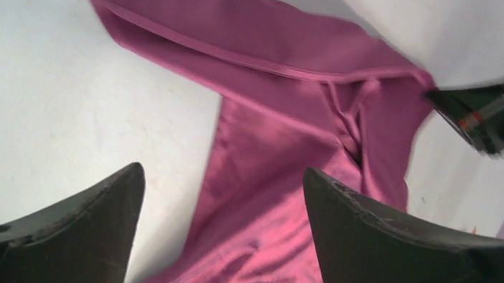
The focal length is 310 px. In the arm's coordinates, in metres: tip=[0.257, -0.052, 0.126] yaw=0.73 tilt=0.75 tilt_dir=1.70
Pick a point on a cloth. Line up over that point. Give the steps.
Cloth: at (325, 109)
Going straight down, the gripper lands at: (154, 122)
Gap right in the image ~ 0.178 m
Gap up in the image ~ -0.005 m (as if seen from straight overhead; perspective puts the point's pixel above the landing spot)
Image right, in the arm's axes = (cos(yaw), sin(yaw)) = (cos(0.73), sin(0.73)) = (0.745, 0.667)
Image up, in the arm's axes = (-sin(yaw), cos(yaw)) = (-0.667, 0.745)
Move = gap right * image right + gap up * image up = 0.178 * (0.745, 0.667) + (-0.005) * (-0.667, 0.745) = (0.136, 0.115) m
Goal = tip + move = (0.257, -0.052) + (0.136, 0.115) = (0.393, 0.063) m
Distance to move = sqrt(0.136**2 + 0.115**2) = 0.178 m
Lined up before the move (within 0.02 m)? 0.178 >= 0.02, so no
